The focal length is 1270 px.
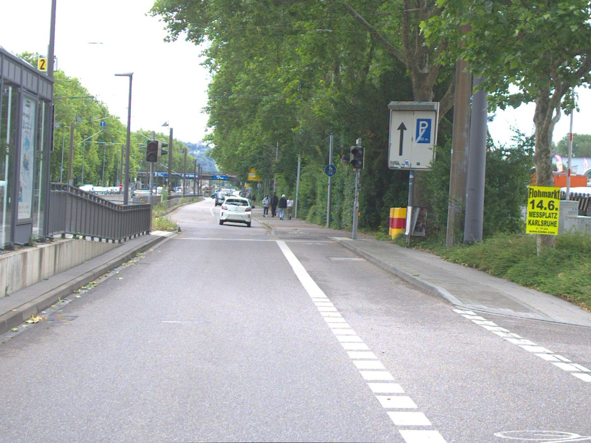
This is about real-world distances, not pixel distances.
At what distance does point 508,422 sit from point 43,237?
11179 millimetres

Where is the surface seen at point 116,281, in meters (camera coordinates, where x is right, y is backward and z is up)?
(-3.04, -21.41, -1.00)

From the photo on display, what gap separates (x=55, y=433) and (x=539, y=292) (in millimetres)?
13894

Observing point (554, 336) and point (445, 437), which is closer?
point (445, 437)

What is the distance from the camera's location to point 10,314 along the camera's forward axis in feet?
46.4

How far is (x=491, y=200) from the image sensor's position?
31.7 metres

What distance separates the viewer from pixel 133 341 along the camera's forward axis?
42.4ft

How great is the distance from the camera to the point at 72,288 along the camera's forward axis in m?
18.0

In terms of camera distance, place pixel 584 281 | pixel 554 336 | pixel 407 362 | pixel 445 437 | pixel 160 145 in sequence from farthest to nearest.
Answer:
pixel 160 145, pixel 584 281, pixel 554 336, pixel 407 362, pixel 445 437

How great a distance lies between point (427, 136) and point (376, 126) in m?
9.59

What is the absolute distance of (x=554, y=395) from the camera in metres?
9.94

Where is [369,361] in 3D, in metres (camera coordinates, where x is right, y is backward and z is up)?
(0.69, -11.70, -1.29)

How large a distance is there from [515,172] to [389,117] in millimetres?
12382

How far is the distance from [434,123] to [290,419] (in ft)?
96.9

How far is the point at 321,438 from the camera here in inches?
314

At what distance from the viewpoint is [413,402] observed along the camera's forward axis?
30.7ft

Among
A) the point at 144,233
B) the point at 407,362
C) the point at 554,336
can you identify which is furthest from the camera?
the point at 144,233

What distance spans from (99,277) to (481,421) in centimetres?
1306

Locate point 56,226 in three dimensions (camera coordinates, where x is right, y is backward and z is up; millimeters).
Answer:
(-3785, -19975, -71)

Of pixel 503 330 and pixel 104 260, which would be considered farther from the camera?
pixel 104 260

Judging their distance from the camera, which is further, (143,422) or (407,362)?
(407,362)

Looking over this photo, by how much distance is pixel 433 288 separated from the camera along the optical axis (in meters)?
21.4

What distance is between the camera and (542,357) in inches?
488
